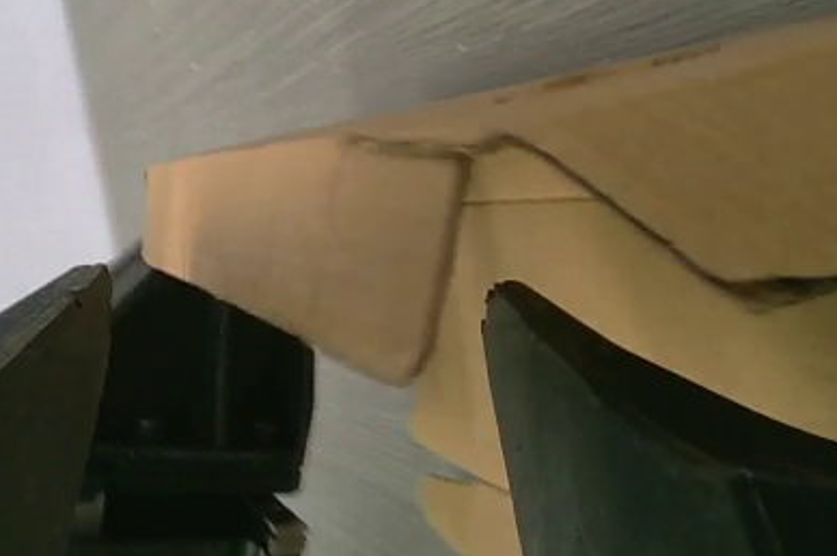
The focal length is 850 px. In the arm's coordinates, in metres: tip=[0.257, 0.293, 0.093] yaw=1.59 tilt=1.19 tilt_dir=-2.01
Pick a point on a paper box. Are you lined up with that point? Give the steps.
Paper box: pixel (328, 240)
Where the gripper would land if lowered straight down: (631, 218)
Error right in the image ≈ 0.011 m (measured parallel to the ground, though from here the point appears left of the landing spot)
Error up in the image ≈ 0.018 m (measured parallel to the ground, though from here the point appears below the landing spot)
Image right, in the arm's axes = (cos(yaw), sin(yaw)) = (cos(1.59), sin(1.59)) = (-0.019, 1.000)
Image up, in the arm's axes = (-sin(yaw), cos(yaw)) = (-1.000, -0.019)
Move = error right · image right + error up · image up = 0.011 · (-0.019, 1.000) + 0.018 · (-1.000, -0.019) = (-0.018, 0.011) m
Target = tip + move = (0.257, 0.293) + (-0.018, 0.011) = (0.239, 0.304) m
Length of the move = √((-0.018)² + 0.011²) = 0.021 m
Lined up (within 0.02 m)? 0.021 ≥ 0.02, so no
